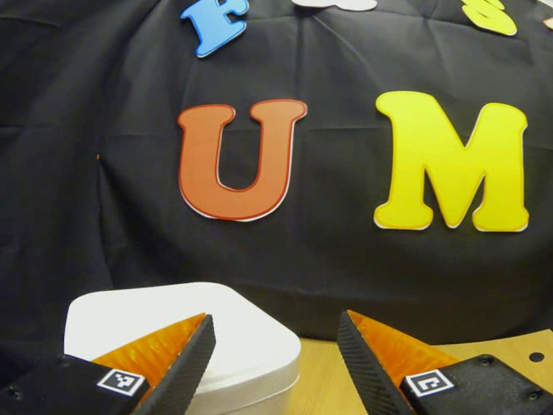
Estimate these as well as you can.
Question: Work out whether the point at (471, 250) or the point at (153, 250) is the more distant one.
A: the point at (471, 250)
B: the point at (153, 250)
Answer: B: the point at (153, 250)

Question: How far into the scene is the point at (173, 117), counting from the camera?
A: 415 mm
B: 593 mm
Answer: B: 593 mm

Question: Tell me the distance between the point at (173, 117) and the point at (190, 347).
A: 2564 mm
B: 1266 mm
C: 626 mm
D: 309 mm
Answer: C: 626 mm

